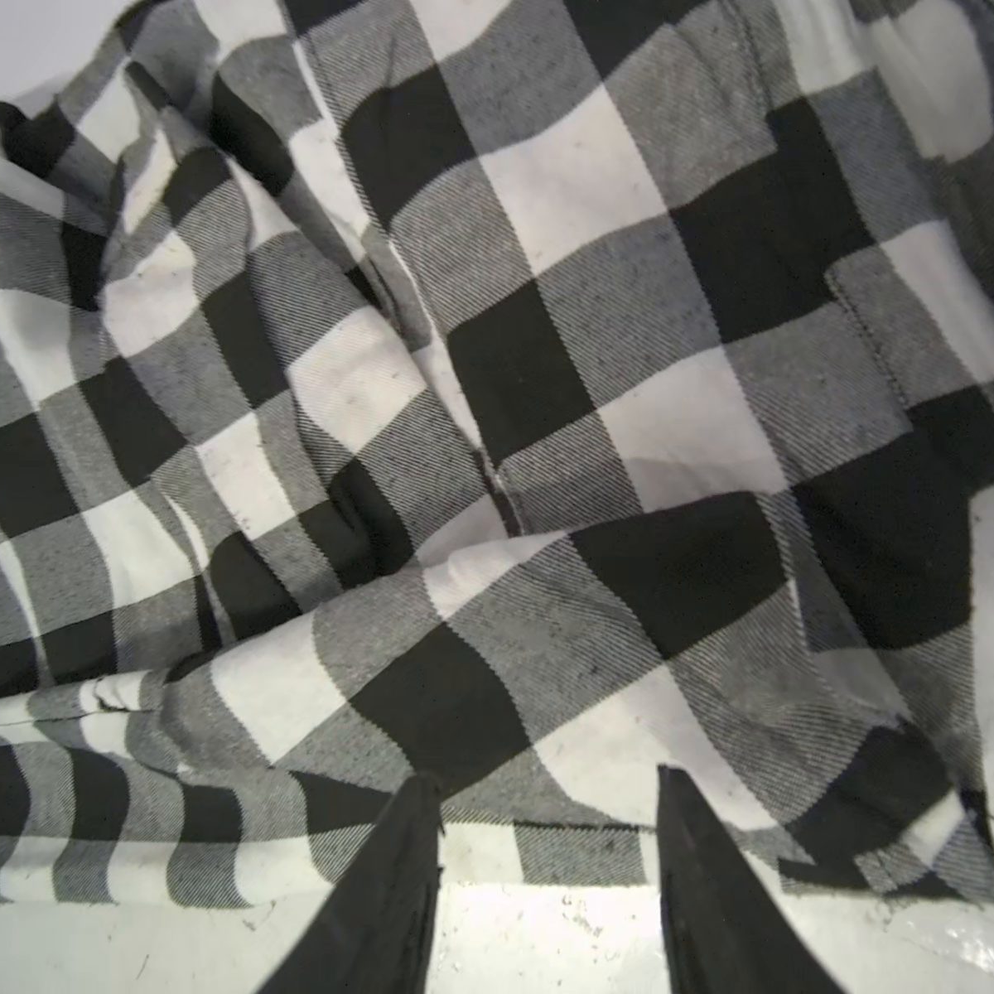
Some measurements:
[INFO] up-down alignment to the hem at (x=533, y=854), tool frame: down by 2.8 in
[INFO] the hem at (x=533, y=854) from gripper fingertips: 3.2 in
